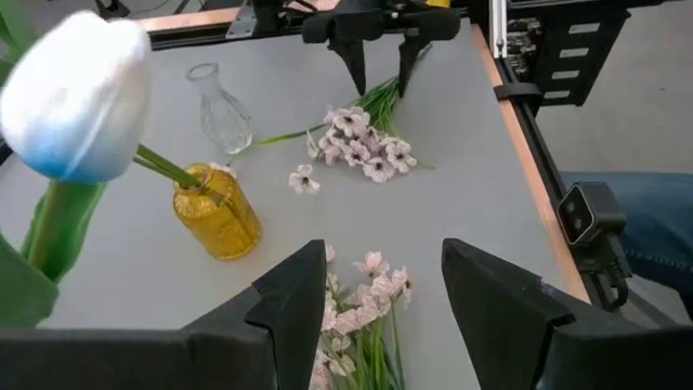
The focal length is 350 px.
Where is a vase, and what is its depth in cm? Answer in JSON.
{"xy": [214, 212], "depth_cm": 31.3}
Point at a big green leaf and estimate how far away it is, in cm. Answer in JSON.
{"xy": [66, 206], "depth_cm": 11.7}
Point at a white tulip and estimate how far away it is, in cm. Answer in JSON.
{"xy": [76, 90], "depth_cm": 8.7}
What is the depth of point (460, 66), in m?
0.519
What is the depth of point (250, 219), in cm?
35.4
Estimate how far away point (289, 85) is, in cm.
53.5
